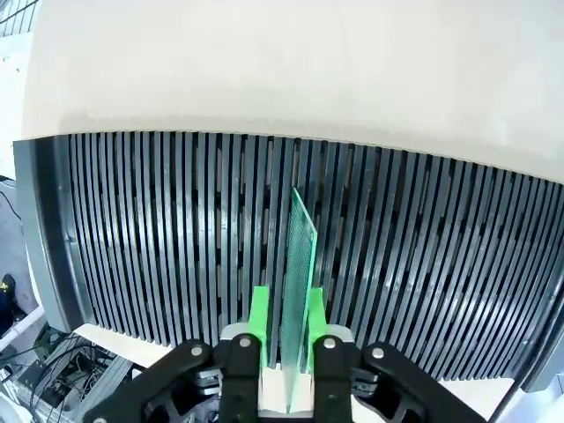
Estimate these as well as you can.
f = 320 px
which is nearer, the spot at pixel (x=552, y=284) or the spot at pixel (x=427, y=401)
Answer in JSON.
Answer:
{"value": "spot at pixel (x=427, y=401)"}
Taking depth into account, what's the distance between the spot at pixel (x=17, y=222) and the spot at pixel (x=235, y=41)? Report lengths in m. A rough figure will do. Answer in JSON.
Answer:
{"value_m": 1.94}
For this image, determine the depth of the spot at pixel (x=428, y=315). Report lengths in m. A rough figure will do. Answer in JSON.
Answer:
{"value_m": 0.20}
